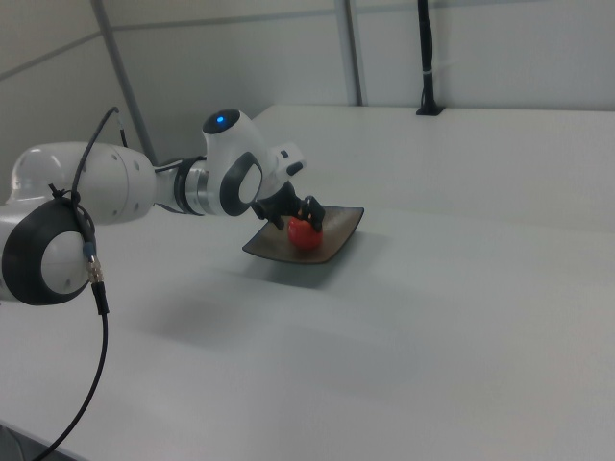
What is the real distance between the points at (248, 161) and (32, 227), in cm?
42.9
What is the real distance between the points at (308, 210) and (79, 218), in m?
0.550
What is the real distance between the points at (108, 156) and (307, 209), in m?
0.475
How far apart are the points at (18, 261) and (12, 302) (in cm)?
7.2
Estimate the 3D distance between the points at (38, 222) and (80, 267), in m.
0.063
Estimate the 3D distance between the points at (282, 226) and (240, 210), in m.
0.284
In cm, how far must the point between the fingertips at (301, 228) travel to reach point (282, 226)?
4.5
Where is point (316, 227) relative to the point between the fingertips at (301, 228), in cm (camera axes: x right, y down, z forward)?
3.2, -0.2, -4.3
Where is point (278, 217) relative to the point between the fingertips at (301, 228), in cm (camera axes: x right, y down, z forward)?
-4.9, -2.3, 0.1
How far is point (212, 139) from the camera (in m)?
0.961
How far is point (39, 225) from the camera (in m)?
0.605
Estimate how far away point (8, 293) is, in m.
0.616
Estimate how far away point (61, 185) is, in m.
0.678
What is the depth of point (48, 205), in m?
0.639
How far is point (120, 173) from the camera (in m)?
0.741
